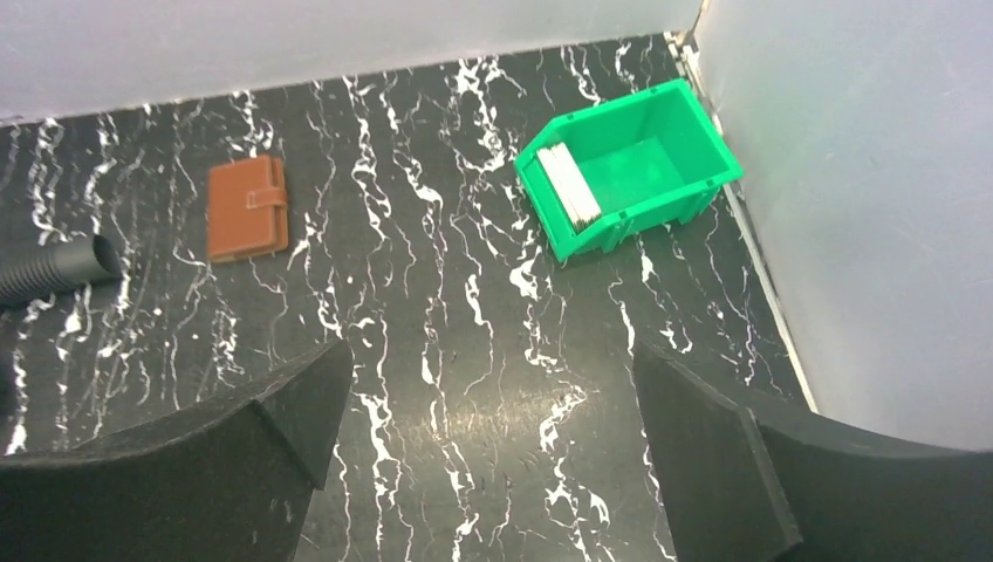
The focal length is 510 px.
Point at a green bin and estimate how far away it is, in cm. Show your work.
Position in the image: (632, 218)
Opposite edges: (532, 203), (718, 132)
Apparent size = √((718 - 532)² + (203 - 132)²) = 199 px
True size ≈ 18.6 cm
Distance = focal length · true size / apparent size = 510 · 18.6 / 199 = 47.7 cm
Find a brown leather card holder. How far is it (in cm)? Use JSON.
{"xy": [248, 207], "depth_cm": 50.9}
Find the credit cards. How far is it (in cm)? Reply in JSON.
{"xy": [570, 185], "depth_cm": 48.3}
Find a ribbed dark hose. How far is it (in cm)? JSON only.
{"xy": [53, 271], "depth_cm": 46.6}
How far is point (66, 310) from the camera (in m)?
0.492
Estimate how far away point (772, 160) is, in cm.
51.1
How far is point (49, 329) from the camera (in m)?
0.485
